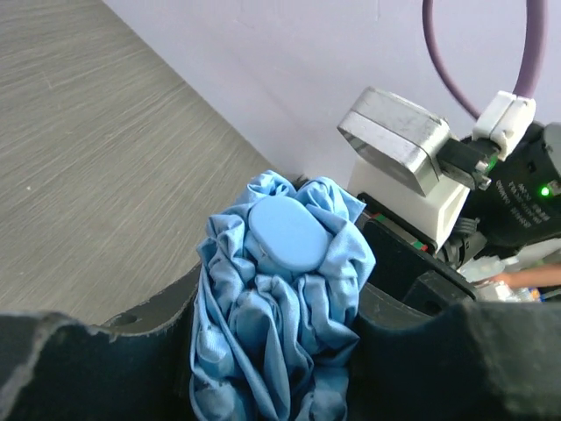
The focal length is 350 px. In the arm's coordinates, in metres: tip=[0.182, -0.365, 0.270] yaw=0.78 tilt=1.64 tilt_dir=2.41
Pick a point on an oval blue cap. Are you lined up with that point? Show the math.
Oval blue cap: at (291, 236)
Spot straight below the gripper: (75, 397)
Offset right in the picture ≈ -0.030 m, after correcting for the viewing angle (in raw pixels, the point is right of the landing spot)
Offset up in the picture ≈ -0.034 m, after correcting for the viewing angle (in raw pixels, the point is above the landing spot)
Picture right, in the arm's axes = (cos(yaw), sin(yaw)) = (cos(0.78), sin(0.78)) = (0.711, 0.703)
Picture up, in the arm's axes = (-sin(yaw), cos(yaw)) = (-0.703, 0.711)
Move = offset right · picture right + offset up · picture up = -0.030 · (0.711, 0.703) + (-0.034) · (-0.703, 0.711) = (0.003, -0.045) m
New position = tip + move = (0.182, -0.365) + (0.003, -0.045) = (0.185, -0.410) m
Distance to move = √(0.003² + (-0.045)²) = 0.045 m
Lined up (within 0.02 m)? 0.045 ≥ 0.02, so no
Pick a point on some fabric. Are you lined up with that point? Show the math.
Fabric: at (273, 341)
Spot straight below the gripper: (75, 397)
Offset right in the picture ≈ -0.029 m, after correcting for the viewing angle (in raw pixels, the point is right of the landing spot)
Offset up in the picture ≈ -0.060 m, after correcting for the viewing angle (in raw pixels, the point is above the landing spot)
Picture right, in the arm's axes = (cos(yaw), sin(yaw)) = (cos(0.78), sin(0.78)) = (0.711, 0.703)
Picture up, in the arm's axes = (-sin(yaw), cos(yaw)) = (-0.703, 0.711)
Move = offset right · picture right + offset up · picture up = -0.029 · (0.711, 0.703) + (-0.060) · (-0.703, 0.711) = (0.022, -0.063) m
New position = tip + move = (0.182, -0.365) + (0.022, -0.063) = (0.204, -0.428) m
Distance to move = √(0.022² + (-0.063)²) = 0.067 m
Lined up (within 0.02 m)? 0.067 ≥ 0.02, so no
